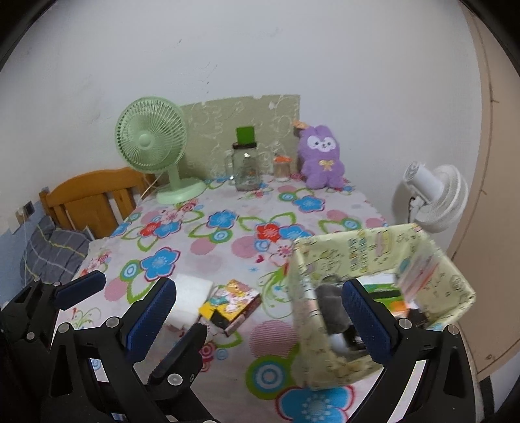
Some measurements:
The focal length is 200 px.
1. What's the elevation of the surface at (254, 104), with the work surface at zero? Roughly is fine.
It's 25 centimetres up.
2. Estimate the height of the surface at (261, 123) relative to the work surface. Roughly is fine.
Its height is 18 centimetres.
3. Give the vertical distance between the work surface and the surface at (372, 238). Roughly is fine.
Its height is 9 centimetres.
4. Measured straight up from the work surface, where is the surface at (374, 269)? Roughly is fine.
Its height is 3 centimetres.
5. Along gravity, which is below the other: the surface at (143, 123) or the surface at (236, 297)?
It's the surface at (236, 297).
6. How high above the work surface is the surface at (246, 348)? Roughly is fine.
Its height is 0 centimetres.
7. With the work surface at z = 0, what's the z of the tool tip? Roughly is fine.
I'd estimate 14 centimetres.
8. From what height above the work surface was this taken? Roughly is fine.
The camera is at 24 centimetres.
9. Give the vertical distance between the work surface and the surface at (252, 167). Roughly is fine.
Its height is 7 centimetres.
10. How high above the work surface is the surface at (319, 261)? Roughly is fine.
It's 7 centimetres up.
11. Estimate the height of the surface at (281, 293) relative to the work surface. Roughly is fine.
Its height is 0 centimetres.
